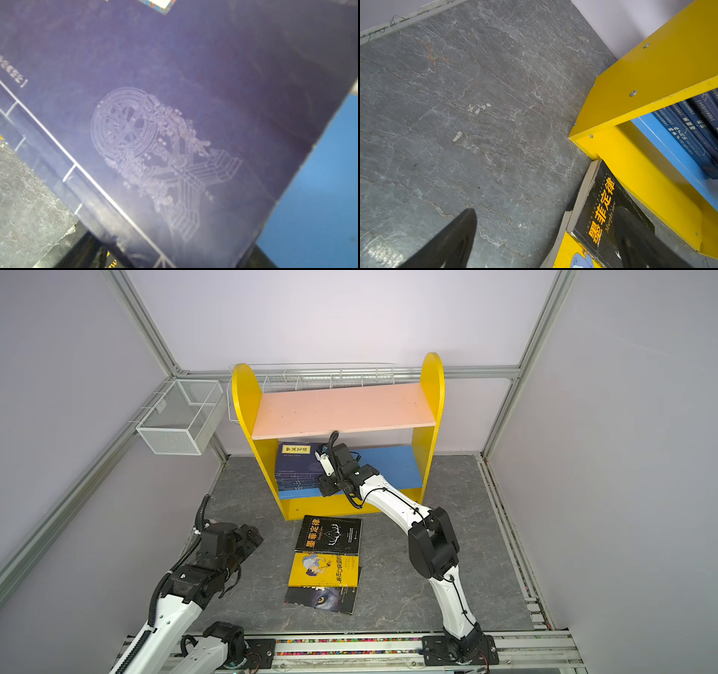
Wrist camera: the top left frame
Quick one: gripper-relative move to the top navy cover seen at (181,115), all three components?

Right by 0.8 centimetres / up by 6.1 centimetres / forward by 0.3 centimetres

